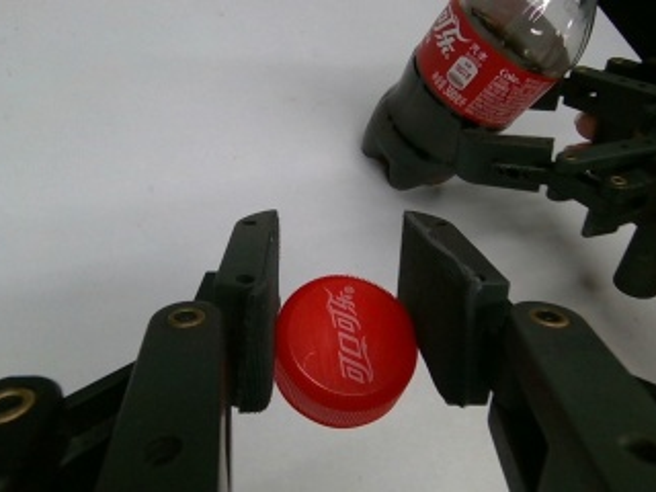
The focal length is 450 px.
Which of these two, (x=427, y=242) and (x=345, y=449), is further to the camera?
(x=345, y=449)

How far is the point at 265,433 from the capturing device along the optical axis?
6.84 inches

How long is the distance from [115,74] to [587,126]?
0.247 m

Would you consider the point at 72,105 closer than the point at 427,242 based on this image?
No

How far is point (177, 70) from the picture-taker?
22.7cm

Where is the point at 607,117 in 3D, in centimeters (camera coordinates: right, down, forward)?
(14.4, -6.6, 23.5)

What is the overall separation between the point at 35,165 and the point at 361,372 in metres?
0.170

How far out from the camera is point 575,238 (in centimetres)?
30.5

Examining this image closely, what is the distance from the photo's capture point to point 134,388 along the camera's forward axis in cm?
5.7

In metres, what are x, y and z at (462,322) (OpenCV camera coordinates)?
(0.024, 0.014, 0.081)

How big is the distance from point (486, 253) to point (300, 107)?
137 mm

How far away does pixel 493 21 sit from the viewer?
194 mm

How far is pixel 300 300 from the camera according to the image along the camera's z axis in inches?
3.61

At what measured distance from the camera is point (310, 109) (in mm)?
253

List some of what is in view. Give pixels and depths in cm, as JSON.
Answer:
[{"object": "red bottle cap", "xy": [345, 347], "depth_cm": 8.7}]

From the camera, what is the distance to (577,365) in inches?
2.51

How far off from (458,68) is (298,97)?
0.294 feet

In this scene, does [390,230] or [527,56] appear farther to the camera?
[390,230]
